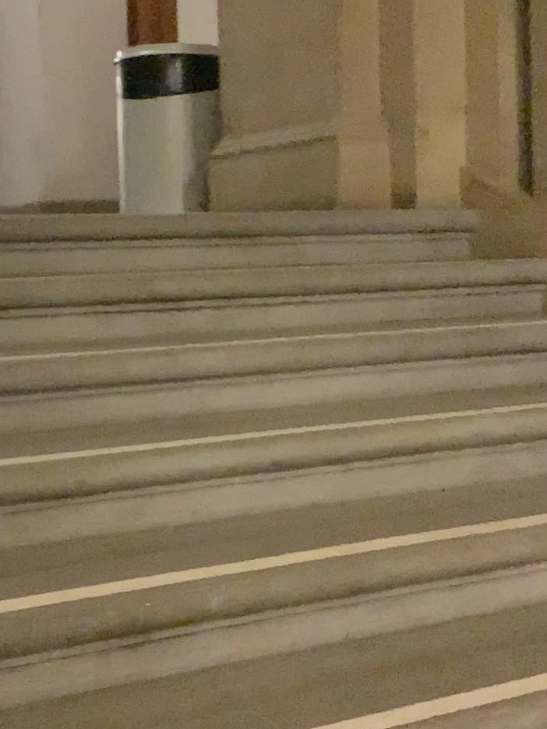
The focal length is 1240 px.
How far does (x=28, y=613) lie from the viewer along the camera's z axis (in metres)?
1.89

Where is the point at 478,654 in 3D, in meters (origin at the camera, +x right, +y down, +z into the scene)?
(0.33, 0.47, 2.12)

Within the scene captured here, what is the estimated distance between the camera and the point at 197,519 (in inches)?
89.9

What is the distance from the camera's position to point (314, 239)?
3.47 meters

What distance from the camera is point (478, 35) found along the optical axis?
3.85 meters

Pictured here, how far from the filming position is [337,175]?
400 centimetres

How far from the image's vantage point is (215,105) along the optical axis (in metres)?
4.61

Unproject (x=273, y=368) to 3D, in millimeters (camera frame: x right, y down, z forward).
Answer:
(-1, 8, 2868)

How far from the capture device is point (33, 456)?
232 cm

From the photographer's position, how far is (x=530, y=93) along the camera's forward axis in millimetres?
3792

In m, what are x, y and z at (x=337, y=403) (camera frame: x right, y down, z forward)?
(0.14, 0.08, 2.79)

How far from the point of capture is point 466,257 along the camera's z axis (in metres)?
3.59
